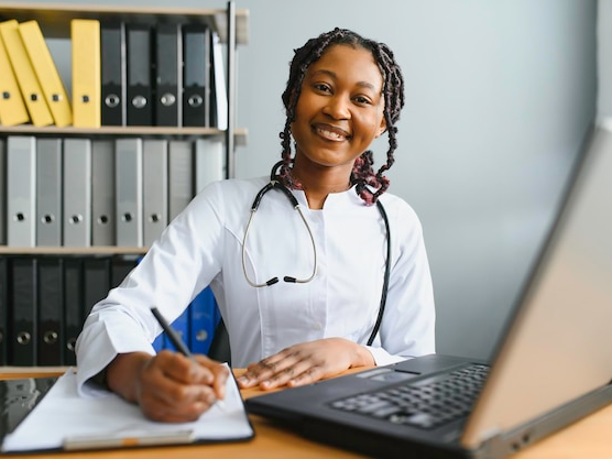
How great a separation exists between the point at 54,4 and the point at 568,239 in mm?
1991

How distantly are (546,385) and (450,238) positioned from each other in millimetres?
2091

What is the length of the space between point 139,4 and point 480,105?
4.62 feet

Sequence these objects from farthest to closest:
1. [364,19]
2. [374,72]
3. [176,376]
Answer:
[364,19] > [374,72] > [176,376]

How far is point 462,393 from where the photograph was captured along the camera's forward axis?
0.64 meters

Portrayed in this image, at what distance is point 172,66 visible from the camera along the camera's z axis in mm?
2008

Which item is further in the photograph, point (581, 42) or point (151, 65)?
point (581, 42)

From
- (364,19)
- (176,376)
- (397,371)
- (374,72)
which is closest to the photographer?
(176,376)

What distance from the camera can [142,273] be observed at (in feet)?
3.70

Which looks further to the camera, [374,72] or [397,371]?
[374,72]

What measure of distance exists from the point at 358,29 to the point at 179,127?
0.93 m

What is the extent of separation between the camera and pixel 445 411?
0.57m

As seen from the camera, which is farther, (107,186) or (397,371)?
(107,186)

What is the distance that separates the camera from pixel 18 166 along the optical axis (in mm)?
1981

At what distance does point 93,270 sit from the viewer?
6.52 ft

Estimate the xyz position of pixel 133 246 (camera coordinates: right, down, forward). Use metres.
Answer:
(-0.56, 0.05, 2.01)

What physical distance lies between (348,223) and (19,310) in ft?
3.96

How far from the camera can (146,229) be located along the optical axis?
79.4 inches

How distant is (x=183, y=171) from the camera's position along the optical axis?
79.9 inches

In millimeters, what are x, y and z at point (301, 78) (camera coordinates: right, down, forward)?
(-11, -334, 1367)

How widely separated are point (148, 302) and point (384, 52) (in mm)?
749

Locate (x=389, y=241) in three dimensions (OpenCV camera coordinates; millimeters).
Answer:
(184, 27, 1364)

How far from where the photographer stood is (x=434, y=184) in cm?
254
